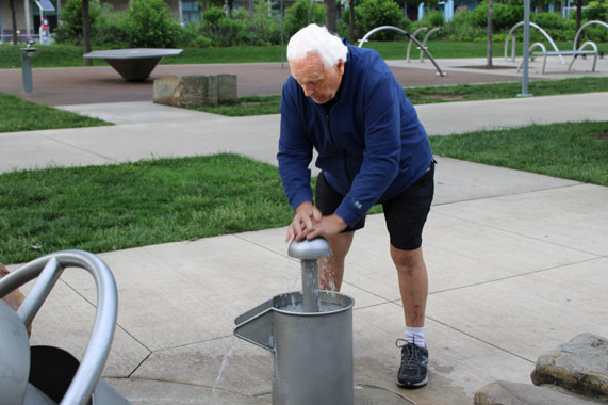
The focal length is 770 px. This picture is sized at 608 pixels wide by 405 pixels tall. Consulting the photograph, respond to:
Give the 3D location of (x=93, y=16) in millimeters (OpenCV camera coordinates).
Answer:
(-9289, -8187, 33868)

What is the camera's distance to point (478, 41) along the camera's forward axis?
128ft

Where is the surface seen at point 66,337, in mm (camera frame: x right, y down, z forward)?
(-1128, 640, 3652)

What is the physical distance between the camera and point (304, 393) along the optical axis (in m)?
2.61

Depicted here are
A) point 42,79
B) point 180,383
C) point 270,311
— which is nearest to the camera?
point 270,311

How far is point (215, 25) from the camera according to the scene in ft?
122

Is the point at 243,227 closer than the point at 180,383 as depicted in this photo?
No

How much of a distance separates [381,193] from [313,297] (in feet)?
1.54

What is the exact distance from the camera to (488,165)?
7972 millimetres

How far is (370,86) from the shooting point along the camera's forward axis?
9.08ft

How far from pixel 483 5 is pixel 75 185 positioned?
40.5 m

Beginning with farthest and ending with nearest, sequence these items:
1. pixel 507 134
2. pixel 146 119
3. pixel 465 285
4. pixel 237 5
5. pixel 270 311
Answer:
pixel 237 5
pixel 146 119
pixel 507 134
pixel 465 285
pixel 270 311

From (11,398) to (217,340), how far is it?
232 cm

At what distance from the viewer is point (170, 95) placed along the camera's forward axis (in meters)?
13.4

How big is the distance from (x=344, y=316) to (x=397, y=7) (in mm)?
38629

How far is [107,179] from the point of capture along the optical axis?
7115 millimetres

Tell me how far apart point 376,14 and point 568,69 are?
61.8 feet

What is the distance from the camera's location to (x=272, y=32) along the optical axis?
37.0 meters

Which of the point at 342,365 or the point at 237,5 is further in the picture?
the point at 237,5

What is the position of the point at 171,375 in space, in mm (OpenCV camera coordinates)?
(-561, 735, 3269)

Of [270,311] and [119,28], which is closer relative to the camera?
[270,311]

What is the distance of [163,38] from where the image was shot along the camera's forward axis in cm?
3063

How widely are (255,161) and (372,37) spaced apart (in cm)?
3258
